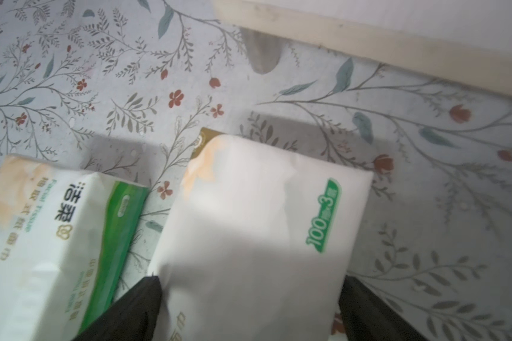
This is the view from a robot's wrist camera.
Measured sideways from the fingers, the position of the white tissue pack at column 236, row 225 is 0.006 meters left.
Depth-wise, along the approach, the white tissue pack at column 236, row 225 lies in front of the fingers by 0.007 meters.
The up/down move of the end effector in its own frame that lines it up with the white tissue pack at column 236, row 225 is 0.030 meters up.
